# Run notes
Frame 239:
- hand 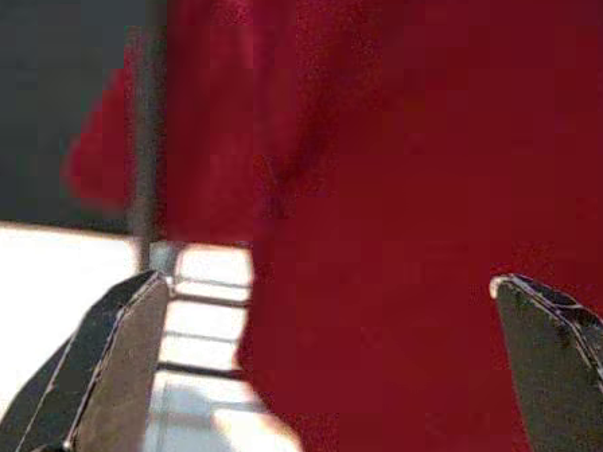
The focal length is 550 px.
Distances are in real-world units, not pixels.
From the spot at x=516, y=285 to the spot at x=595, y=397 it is 3.2 centimetres.
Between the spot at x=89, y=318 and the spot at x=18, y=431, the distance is 2.2 centimetres.
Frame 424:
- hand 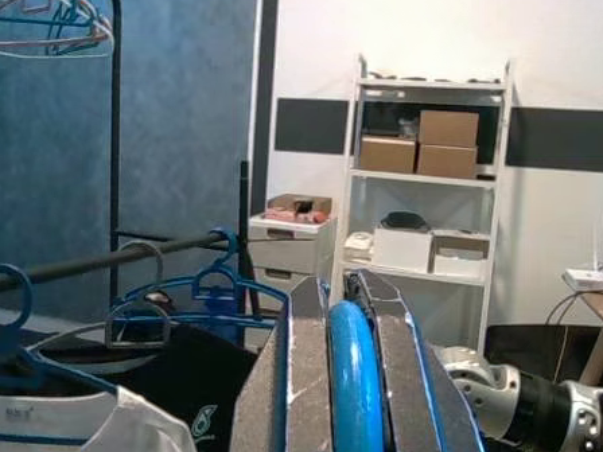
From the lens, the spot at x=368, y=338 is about 8.1 centimetres away.
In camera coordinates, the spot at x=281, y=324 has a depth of 8.8 centimetres.
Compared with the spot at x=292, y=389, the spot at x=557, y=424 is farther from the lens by 32.7 centimetres.
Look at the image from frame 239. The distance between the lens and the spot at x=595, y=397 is 7.6 centimetres.
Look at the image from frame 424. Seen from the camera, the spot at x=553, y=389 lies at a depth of 41.9 centimetres.
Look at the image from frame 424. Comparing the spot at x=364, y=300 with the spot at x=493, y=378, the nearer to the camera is the spot at x=364, y=300.
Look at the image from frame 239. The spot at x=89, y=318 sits 8.7 centimetres from the camera.
